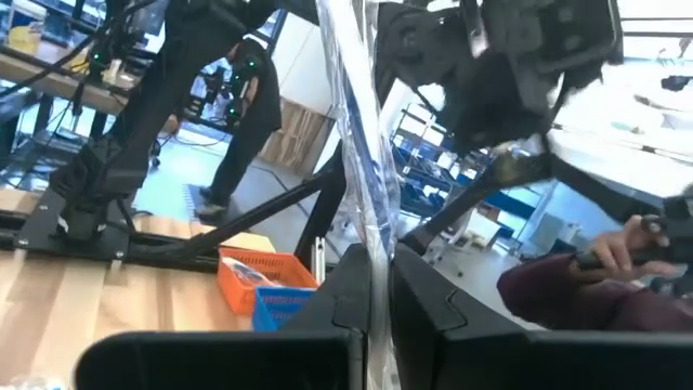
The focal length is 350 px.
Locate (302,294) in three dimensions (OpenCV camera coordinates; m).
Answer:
(-0.075, 0.156, 0.572)

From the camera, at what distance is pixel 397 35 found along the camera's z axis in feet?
0.988

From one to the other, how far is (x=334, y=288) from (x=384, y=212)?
0.101ft

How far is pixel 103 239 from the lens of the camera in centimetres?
51.5

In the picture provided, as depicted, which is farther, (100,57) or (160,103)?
(100,57)

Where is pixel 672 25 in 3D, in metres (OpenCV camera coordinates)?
(2.272, -1.212, 2.443)

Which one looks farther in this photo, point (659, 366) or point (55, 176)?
point (55, 176)

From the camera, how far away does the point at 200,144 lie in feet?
13.454

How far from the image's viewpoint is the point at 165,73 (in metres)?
0.425

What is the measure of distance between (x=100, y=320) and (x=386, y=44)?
448 mm

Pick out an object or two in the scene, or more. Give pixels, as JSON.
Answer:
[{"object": "clear-wrapped blue toothbrush", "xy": [363, 185]}]

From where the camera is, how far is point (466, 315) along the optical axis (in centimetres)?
6.2

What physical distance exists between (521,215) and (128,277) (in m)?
4.774

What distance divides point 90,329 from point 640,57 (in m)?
4.226

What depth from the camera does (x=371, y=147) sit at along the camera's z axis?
0.097 m

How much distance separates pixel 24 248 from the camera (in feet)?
1.454

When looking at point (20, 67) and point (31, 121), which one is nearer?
point (20, 67)

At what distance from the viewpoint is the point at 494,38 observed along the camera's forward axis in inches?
8.87
